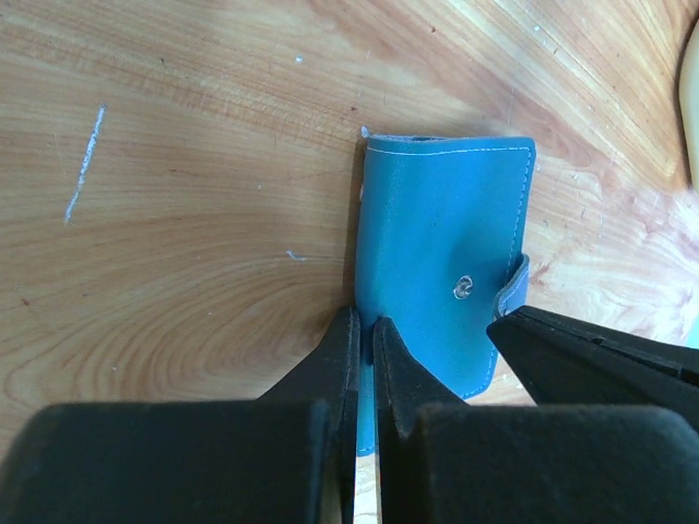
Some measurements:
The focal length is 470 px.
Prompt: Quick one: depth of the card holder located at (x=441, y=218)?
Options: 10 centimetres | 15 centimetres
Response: 15 centimetres

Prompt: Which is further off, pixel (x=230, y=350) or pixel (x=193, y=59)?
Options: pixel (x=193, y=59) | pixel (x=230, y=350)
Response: pixel (x=230, y=350)

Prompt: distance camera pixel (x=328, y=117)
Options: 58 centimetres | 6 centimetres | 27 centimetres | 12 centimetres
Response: 12 centimetres

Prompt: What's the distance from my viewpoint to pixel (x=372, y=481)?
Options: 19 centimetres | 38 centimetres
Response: 19 centimetres

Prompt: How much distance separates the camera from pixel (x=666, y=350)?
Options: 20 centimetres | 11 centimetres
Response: 11 centimetres

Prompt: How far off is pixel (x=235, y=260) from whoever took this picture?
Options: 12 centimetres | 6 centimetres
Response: 12 centimetres

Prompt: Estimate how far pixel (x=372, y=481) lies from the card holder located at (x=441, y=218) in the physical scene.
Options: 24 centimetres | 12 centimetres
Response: 12 centimetres

